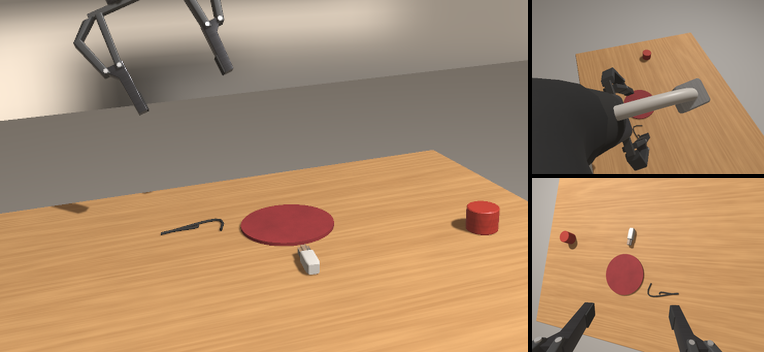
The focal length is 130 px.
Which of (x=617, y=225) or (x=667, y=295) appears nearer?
(x=667, y=295)

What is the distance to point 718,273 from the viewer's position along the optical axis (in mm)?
271

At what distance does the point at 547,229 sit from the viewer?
1617mm

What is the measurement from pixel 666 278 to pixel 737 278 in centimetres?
14.3

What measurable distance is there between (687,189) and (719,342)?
342 mm

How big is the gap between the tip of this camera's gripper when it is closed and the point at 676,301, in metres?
0.162

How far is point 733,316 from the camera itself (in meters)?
0.256

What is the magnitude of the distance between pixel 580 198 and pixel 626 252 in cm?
24.0

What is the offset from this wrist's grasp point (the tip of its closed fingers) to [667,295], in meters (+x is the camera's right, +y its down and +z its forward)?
(0.063, 0.016, 0.140)

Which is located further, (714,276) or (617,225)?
(617,225)

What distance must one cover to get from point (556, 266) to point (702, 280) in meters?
0.420

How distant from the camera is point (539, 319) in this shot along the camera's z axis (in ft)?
1.291

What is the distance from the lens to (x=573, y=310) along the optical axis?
1.191 ft

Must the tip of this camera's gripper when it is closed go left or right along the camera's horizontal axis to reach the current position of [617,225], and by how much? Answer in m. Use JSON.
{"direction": "left", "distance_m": 0.065}

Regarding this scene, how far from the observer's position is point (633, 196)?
0.347 metres

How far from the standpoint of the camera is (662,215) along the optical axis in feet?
1.042

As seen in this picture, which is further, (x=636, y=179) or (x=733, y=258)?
(x=636, y=179)

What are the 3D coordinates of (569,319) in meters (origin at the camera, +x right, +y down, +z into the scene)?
(-0.223, 0.155, 0.364)

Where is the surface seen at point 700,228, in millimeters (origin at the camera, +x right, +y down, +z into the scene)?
(118, -83, 290)

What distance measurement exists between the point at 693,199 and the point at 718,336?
303 mm

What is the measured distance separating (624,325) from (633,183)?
372mm

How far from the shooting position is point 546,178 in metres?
1.721

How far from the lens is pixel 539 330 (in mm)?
1491

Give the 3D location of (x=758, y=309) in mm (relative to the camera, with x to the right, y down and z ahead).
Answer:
(211, 85, 246)

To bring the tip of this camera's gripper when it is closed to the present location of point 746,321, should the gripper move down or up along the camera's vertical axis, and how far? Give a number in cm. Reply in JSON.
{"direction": "down", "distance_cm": 5.7}
